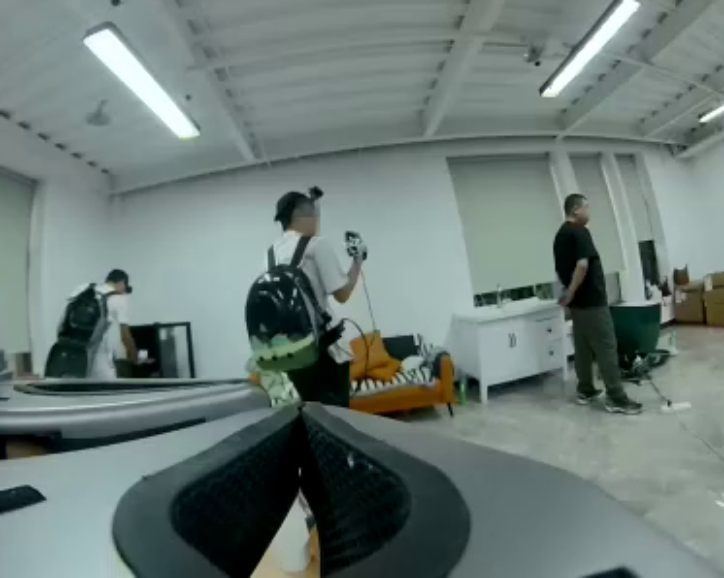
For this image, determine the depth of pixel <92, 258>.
Roughly 242.4 cm
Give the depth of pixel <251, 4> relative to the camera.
Roughly 122.0 cm
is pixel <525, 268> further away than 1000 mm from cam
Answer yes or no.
Yes
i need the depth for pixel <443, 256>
Roughly 313.3 cm
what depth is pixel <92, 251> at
Roughly 242.3 cm
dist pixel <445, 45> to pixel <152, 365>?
Roughly 381.0 cm
